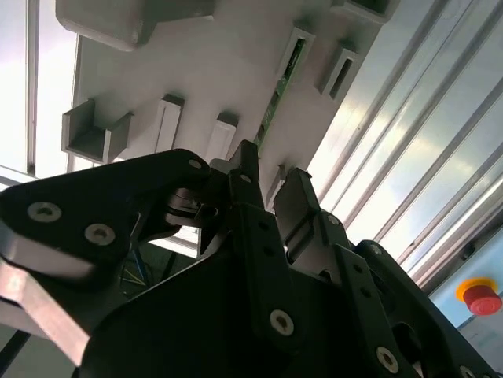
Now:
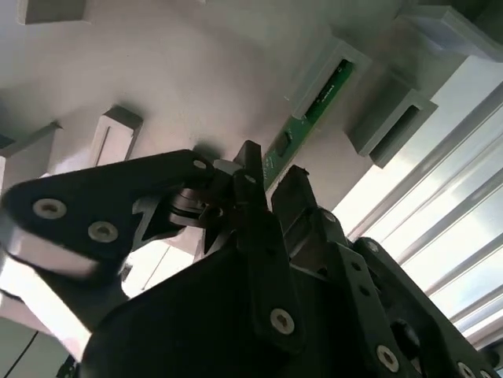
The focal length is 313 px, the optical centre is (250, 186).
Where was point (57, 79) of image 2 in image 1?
[130, 83]
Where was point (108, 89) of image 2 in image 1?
[161, 84]
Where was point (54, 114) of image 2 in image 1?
[129, 107]
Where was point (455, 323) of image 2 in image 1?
[436, 226]
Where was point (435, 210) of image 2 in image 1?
[394, 134]
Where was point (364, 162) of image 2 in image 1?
[333, 105]
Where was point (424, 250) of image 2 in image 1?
[394, 167]
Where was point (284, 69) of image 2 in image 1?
[268, 52]
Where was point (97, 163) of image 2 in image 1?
[159, 133]
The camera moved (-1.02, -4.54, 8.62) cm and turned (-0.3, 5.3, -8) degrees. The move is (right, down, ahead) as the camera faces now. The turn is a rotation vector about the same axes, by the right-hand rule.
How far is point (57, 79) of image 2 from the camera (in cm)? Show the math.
In image 1: (130, 83)
Lens distortion: small
Corrected for the turn = (130, 83) rotated by (0.3, -5.3, 8) degrees = (112, 59)
Disparity in x = 112 − 57 = 55 px
Pixels from centre = 112 − 250 = -138 px
Depth = (focal length × move right − pixels from centre × move ahead) ÷ disparity = (313 × (-1.02) − (-138) × 8.62) ÷ 55 = (-319.26 − (-1189.56)) ÷ 55 = 870.3 ÷ 55 = 15.8 cm
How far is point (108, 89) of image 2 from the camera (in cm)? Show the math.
In image 1: (161, 84)
Lens distortion: small
Corrected for the turn = (161, 84) rotated by (0.3, -5.3, 8) degrees = (145, 65)
Disparity in x = 145 − 108 = 37 px
Pixels from centre = 145 − 250 = -105 px
Depth = (focal length × move right − pixels from centre × move ahead) ÷ disparity = (313 × (-1.02) − (-105) × 8.62) ÷ 37 = (-319.26 − (-905.1)) ÷ 37 = 585.84 ÷ 37 = 15.8 cm
